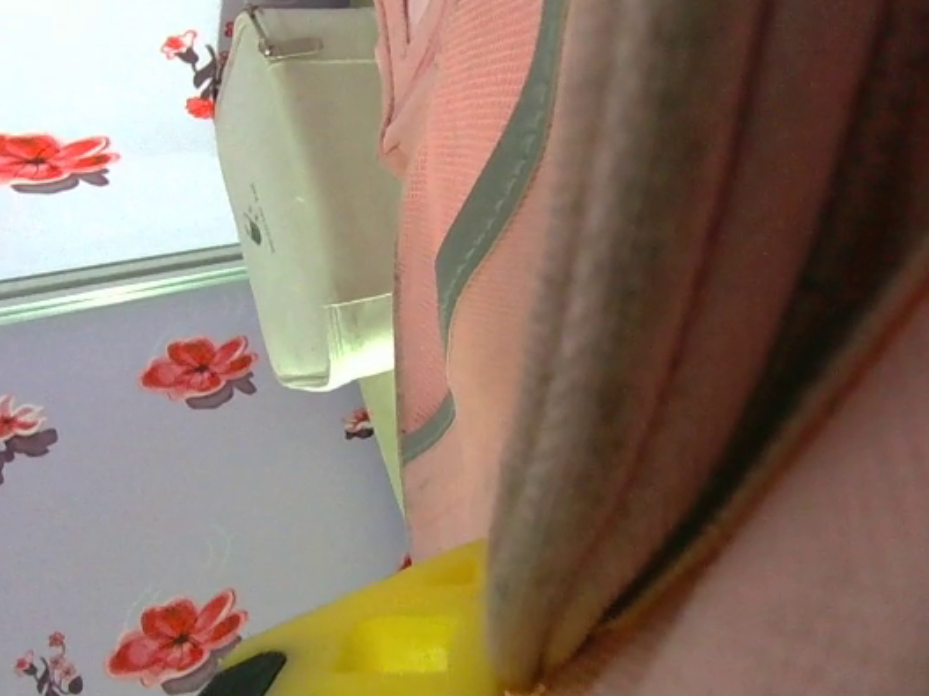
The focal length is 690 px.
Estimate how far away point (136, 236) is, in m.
0.717
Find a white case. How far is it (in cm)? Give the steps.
Pixel: (314, 199)
Endpoints: (286, 10), (338, 386)
Apparent size = sqrt((338 - 286)^2 + (386 - 10)^2) = 380 px
Physical size ≈ 24.5 cm
Depth = focal length * physical size / apparent size = 690 * 24.5 / 380 = 44.5 cm
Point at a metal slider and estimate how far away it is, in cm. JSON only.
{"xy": [303, 46], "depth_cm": 42.5}
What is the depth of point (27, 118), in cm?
52.6
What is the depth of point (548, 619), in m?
0.065
